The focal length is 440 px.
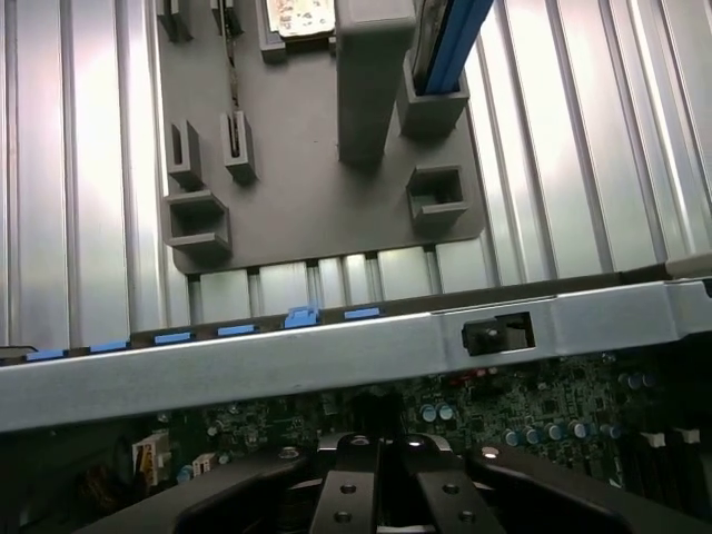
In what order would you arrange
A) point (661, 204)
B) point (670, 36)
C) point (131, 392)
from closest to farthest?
1. point (131, 392)
2. point (661, 204)
3. point (670, 36)

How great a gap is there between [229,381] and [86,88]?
0.303 meters

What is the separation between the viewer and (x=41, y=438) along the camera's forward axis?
7.12 inches

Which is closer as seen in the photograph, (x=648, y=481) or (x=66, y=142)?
(x=648, y=481)

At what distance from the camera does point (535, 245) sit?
299mm

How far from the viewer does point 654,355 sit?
269 millimetres

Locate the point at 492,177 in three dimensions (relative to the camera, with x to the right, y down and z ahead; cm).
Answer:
(9.7, -6.7, 30.8)

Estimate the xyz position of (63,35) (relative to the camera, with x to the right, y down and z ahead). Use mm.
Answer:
(-217, -177, 323)

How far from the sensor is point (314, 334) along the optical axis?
0.392ft

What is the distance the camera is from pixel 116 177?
0.303m

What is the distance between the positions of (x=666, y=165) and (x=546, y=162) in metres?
0.087

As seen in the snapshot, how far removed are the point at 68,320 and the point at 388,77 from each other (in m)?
0.252

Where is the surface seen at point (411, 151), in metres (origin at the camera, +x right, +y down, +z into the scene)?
(0.039, -0.085, 0.307)

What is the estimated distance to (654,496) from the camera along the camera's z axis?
0.253 meters

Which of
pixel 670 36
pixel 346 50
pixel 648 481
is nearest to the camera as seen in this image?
pixel 346 50

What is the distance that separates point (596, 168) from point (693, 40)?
0.429 ft

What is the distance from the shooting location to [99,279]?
0.290 metres

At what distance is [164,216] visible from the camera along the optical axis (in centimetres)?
26.0

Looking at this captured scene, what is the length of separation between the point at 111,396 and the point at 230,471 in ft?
0.146

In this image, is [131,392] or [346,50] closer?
[131,392]

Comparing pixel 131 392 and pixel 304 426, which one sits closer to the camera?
pixel 131 392

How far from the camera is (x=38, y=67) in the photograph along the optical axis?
0.318m
